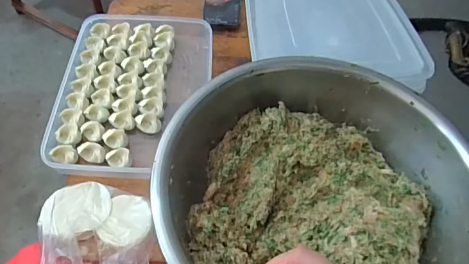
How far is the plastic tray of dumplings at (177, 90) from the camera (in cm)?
67.9
